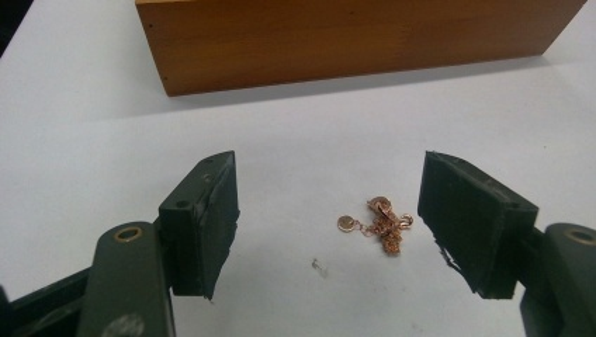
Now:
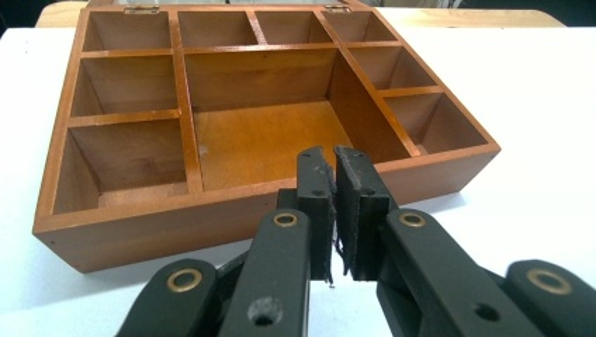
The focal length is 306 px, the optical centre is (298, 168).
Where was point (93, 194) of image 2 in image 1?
hidden
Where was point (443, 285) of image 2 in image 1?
on the gripper
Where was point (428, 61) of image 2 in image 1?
out of view
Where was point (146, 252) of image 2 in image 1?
[229, 73]
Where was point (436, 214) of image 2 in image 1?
[517, 71]
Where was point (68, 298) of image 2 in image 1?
[157, 113]
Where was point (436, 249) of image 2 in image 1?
on the gripper
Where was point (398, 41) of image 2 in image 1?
out of view
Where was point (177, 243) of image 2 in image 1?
[259, 67]
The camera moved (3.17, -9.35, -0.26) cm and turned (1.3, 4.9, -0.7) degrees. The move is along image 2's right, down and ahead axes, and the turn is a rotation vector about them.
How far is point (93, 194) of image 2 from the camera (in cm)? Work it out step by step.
In image 1: hidden, so can't triangulate
Depth by eye: about 18.1 cm
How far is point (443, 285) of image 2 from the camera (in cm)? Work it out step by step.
In image 1: it moves with the camera, so can't triangulate
Depth by eye: about 5.3 cm
